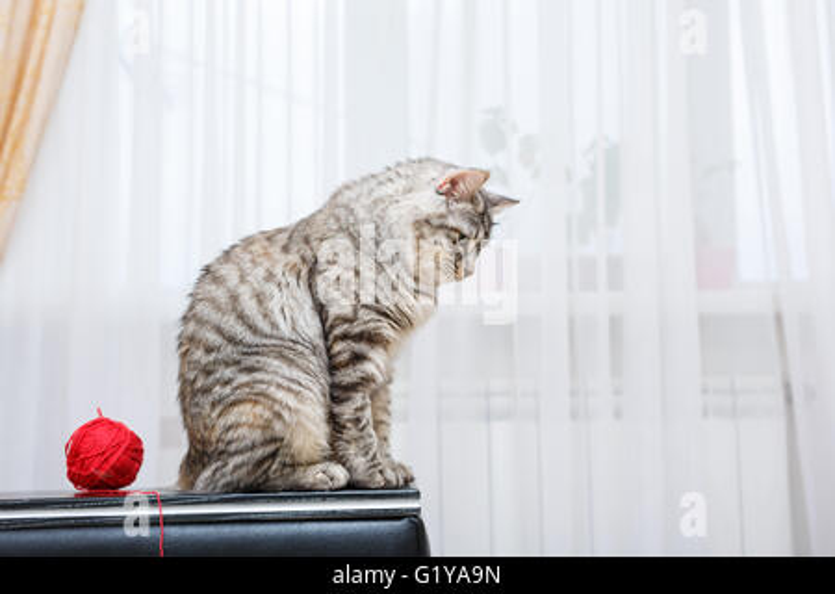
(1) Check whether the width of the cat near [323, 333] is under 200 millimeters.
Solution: No.
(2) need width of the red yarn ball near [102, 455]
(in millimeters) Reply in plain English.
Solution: To grasp the red yarn ball near [102, 455], the gripper must open about 77 millimeters.
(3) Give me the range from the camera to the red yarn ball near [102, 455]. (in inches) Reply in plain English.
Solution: Along the camera's viewing axis, the red yarn ball near [102, 455] is 45 inches out.
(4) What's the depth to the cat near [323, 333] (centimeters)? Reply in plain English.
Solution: In camera coordinates, the cat near [323, 333] has a depth of 116 centimeters.
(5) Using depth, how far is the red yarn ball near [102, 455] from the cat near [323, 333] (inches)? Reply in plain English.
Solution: The segment joining the red yarn ball near [102, 455] and the cat near [323, 333] has a length of 10 inches.
